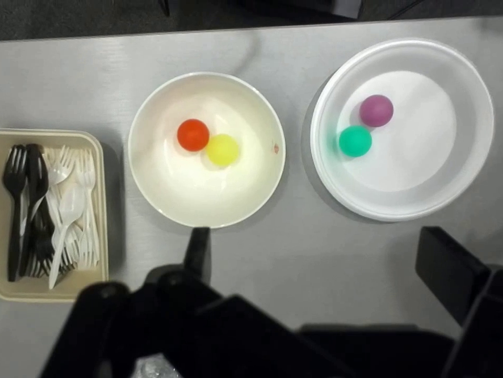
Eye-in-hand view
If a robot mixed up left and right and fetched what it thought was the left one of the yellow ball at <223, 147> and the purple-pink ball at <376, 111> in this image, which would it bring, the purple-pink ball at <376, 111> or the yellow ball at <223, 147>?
The purple-pink ball
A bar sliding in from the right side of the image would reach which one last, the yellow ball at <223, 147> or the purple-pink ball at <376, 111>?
The yellow ball
